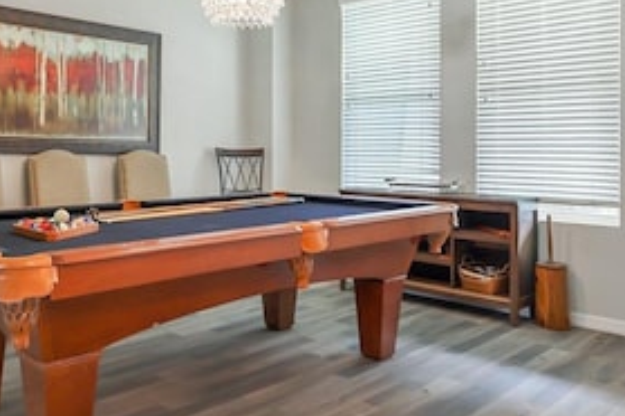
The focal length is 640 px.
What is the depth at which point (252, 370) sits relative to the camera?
3325 millimetres

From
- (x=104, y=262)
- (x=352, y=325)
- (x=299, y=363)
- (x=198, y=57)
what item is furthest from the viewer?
(x=198, y=57)

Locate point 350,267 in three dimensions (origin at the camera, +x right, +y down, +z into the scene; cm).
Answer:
(17, 28, 322)

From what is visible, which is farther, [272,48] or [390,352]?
[272,48]

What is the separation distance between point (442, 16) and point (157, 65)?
2293 mm

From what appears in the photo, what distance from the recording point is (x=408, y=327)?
14.0 ft

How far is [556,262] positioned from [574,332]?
1.47ft

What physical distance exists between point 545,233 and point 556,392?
1.58m

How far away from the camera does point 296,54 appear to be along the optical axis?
237 inches

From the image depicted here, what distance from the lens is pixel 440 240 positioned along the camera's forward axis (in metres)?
3.65

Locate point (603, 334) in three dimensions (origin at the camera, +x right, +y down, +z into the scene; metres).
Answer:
(1.76, 0.76, 4.29)

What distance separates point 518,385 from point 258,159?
320 cm

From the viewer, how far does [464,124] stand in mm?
4970

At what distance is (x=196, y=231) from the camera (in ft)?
8.25

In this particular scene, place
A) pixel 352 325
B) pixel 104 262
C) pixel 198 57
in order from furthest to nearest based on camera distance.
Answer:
pixel 198 57, pixel 352 325, pixel 104 262

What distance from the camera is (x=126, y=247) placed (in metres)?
2.00

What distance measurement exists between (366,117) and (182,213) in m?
2.81

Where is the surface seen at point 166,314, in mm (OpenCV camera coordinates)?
(-546, 389, 2336)

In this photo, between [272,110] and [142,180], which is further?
[272,110]

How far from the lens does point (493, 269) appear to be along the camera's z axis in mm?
4653

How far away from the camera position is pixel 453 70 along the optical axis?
499cm

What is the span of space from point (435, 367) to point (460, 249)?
1.48 meters

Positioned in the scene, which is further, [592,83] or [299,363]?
[592,83]
